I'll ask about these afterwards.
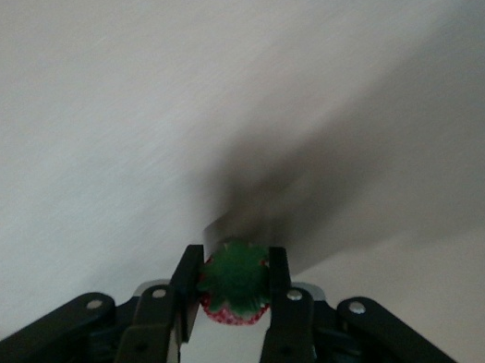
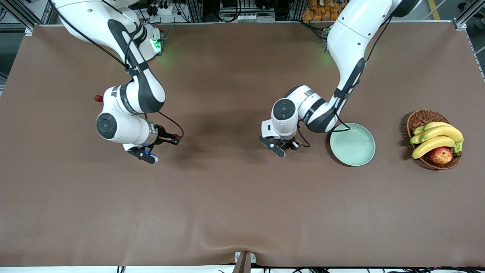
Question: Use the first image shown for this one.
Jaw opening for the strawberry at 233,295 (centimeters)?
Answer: 2.6

